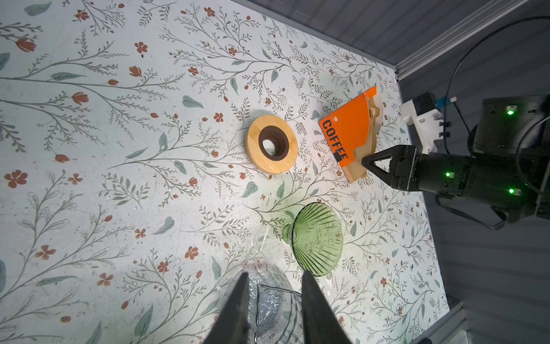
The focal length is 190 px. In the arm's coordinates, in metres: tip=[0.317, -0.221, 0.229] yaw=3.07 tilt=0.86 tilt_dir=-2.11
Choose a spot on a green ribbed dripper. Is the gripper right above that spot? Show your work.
Green ribbed dripper: at (314, 237)
Where the gripper would land: (202, 249)
Gap right in the image ≈ 0.168 m
Gap up in the image ≈ 0.014 m
Image right, in the arm's axes = (cos(yaw), sin(yaw)) = (cos(3.07), sin(3.07)) = (-0.997, 0.072)
Image up, in the arm's axes = (-sin(yaw), cos(yaw)) = (-0.072, -0.997)
Move = gap right · image right + gap up · image up = 0.168 · (-0.997, 0.072) + 0.014 · (-0.072, -0.997) = (-0.169, -0.002) m
New position = tip + move = (0.317, -0.221) + (-0.169, -0.002) = (0.148, -0.223) m
Distance to move = √((-0.169)² + (-0.002)²) = 0.169 m
Lined up (within 0.02 m)? 0.169 ≥ 0.02, so no
